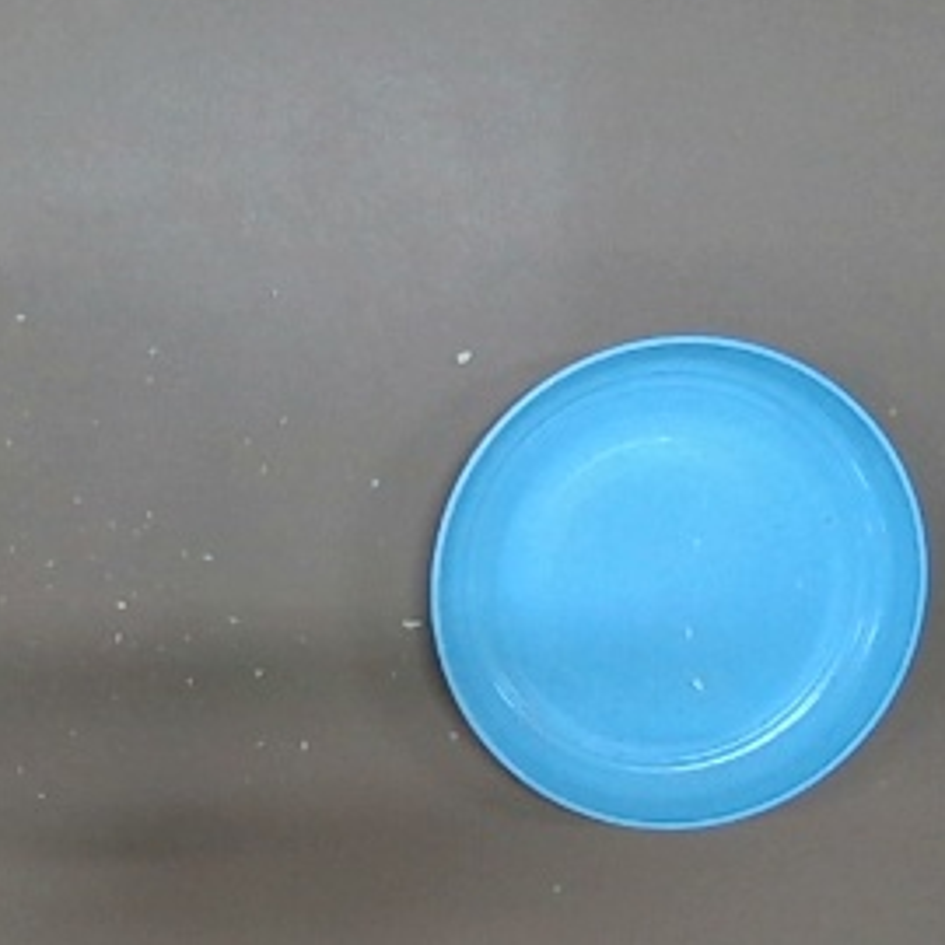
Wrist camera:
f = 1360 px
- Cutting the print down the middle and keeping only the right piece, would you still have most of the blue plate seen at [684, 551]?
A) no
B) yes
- B)
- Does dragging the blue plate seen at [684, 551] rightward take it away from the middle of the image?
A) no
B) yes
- B)
